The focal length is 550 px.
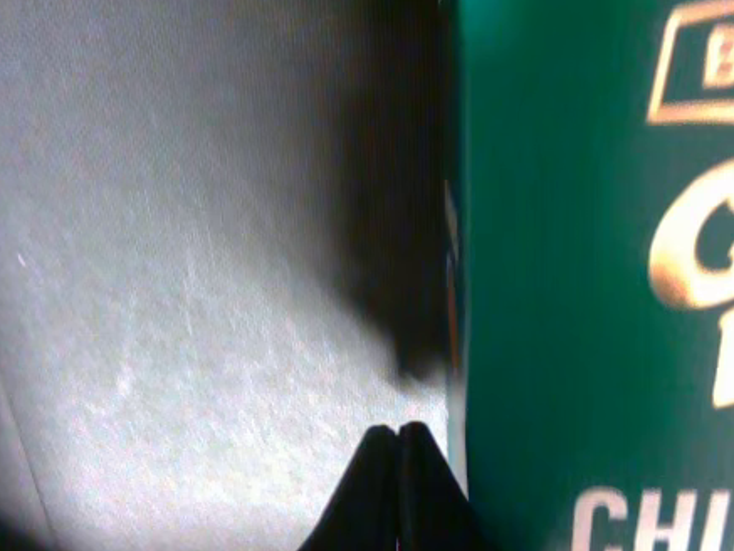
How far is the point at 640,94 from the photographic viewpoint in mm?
51

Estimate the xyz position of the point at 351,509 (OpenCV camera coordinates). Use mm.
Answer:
(-2, 29, 67)

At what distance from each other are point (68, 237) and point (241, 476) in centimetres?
6.2

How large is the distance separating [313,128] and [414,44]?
0.072ft

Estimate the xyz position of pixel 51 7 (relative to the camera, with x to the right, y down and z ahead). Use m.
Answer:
(-0.052, -0.045, 0.091)

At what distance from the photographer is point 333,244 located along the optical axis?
4.00 inches

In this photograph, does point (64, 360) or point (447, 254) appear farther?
point (64, 360)

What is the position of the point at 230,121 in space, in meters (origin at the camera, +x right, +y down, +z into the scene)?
(-0.023, -0.027, 0.095)

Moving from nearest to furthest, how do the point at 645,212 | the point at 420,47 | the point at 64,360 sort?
1. the point at 645,212
2. the point at 420,47
3. the point at 64,360

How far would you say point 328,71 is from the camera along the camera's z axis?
0.297 feet

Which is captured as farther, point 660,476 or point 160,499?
point 160,499

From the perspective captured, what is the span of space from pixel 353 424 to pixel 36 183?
0.077m

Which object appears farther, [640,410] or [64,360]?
[64,360]

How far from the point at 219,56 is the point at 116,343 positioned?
61mm

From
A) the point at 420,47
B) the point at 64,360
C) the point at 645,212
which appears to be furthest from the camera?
the point at 64,360

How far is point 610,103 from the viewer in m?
0.051

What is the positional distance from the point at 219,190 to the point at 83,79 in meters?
0.029

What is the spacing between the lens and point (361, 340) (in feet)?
0.355

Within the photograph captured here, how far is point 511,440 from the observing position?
64 mm

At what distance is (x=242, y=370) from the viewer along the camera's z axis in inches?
4.46

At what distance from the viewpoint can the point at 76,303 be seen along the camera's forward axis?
111 millimetres

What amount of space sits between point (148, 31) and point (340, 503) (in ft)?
0.262

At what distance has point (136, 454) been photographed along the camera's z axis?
0.124 metres
